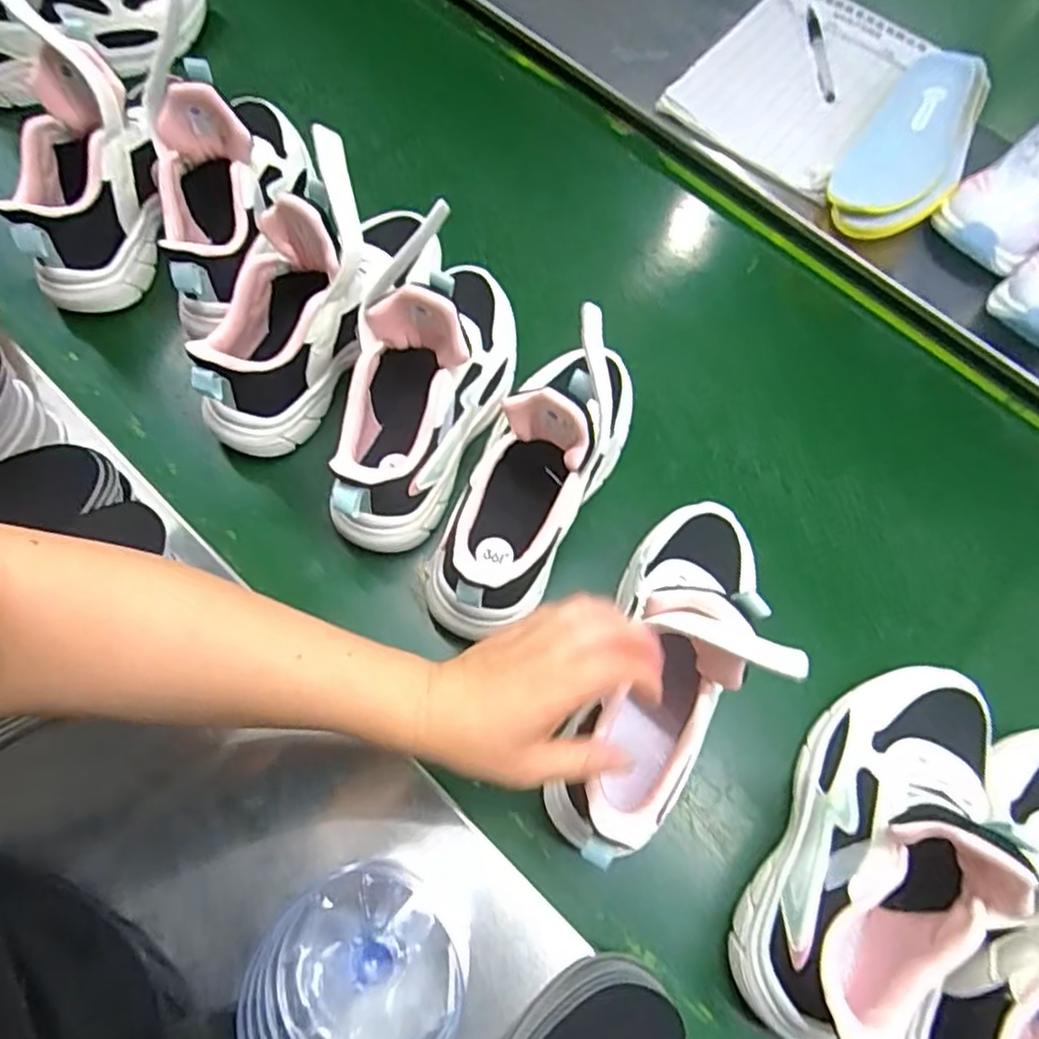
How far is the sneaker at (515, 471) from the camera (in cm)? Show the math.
Edge pixels: (602, 314), (433, 620)
Actual size across the view ≈ 23.5 cm
Apparent size = sqrt((602 - 433)^2 + (620 - 314)^2) = 350 px
Focal length ≈ 670 px
Depth = focal length * actual size / apparent size = 670 * 23.5 / 350 = 45.0 cm
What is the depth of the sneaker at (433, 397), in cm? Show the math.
Edge pixels: (442, 199), (369, 551)
Actual size across the view ≈ 25.7 cm
Apparent size = sqrt((442 - 369)^2 + (551 - 199)^2) = 359 px
Depth = focal length * actual size / apparent size = 670 * 25.7 / 359 = 48.0 cm
